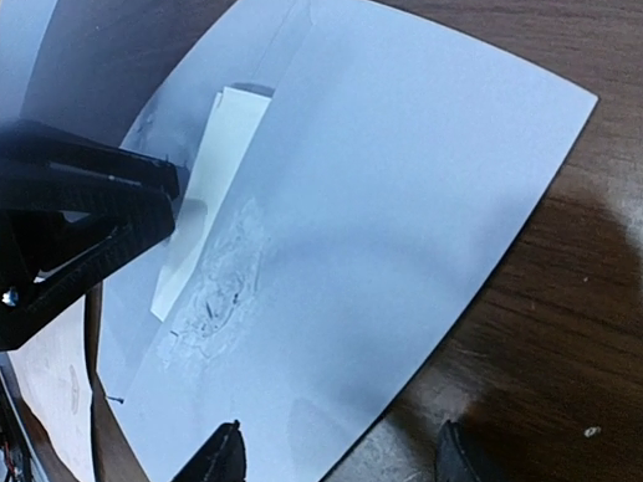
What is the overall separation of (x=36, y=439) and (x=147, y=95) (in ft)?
1.140

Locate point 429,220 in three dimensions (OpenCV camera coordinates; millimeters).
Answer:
(27, -5, 105)

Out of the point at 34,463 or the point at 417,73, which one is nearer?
the point at 417,73

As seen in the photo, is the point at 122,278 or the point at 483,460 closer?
the point at 483,460

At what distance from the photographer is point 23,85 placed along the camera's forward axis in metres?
0.469

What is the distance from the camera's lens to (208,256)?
0.505ft

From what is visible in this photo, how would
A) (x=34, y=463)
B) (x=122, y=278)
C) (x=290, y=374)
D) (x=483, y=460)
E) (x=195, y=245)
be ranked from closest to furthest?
(x=483, y=460) < (x=290, y=374) < (x=195, y=245) < (x=122, y=278) < (x=34, y=463)

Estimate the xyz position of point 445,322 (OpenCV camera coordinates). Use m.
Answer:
(0.030, 0.020, 0.100)

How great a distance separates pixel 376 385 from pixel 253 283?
0.054 meters

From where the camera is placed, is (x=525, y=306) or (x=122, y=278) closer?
(x=525, y=306)

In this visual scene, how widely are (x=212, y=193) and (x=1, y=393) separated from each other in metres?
0.491

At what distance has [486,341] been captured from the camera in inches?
3.70

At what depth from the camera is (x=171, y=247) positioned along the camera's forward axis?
0.556ft

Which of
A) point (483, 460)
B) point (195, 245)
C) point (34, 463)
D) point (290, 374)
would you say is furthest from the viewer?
point (34, 463)

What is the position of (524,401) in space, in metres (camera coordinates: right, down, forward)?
(0.047, 0.038, 0.086)

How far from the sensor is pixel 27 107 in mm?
426

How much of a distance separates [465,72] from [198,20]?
0.481 ft

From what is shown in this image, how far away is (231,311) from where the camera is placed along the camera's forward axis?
144 millimetres

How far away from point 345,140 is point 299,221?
1.11 inches

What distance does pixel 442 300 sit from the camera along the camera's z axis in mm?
101

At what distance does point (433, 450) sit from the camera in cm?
9.8

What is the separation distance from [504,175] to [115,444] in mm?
236

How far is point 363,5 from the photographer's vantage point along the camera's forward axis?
0.123m
